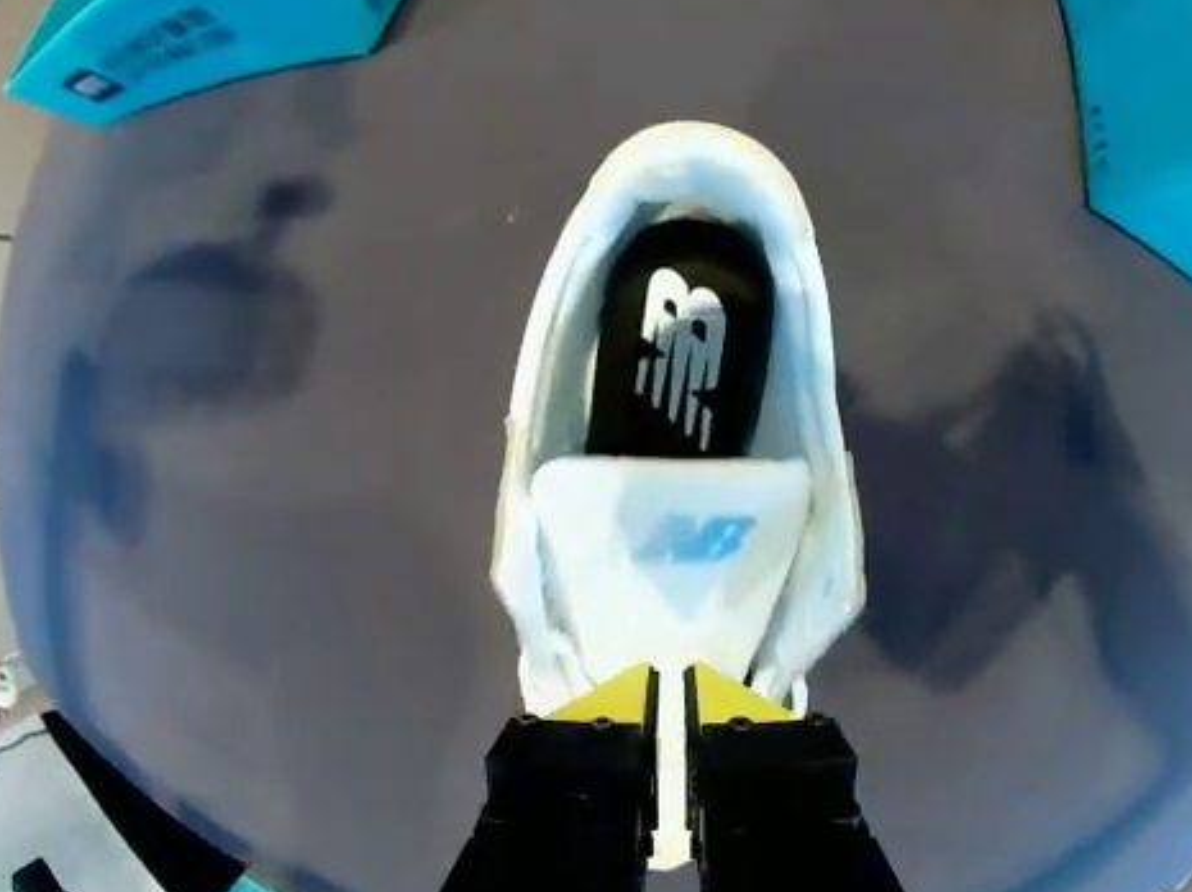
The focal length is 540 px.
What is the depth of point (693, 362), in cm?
18.2
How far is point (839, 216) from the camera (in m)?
0.217
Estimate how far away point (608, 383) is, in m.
0.184
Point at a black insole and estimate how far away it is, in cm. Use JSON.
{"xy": [685, 324], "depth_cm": 17.9}
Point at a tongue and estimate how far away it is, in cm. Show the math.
Pixel: (670, 552)
Edge pixels: (549, 570), (785, 570)
Size in the image = 785 − 549 = 236 px
Physical size ≈ 5.5 cm
Depth = focal length × physical size / size in the image = 540 × 5.5 / 236 = 12.6 cm
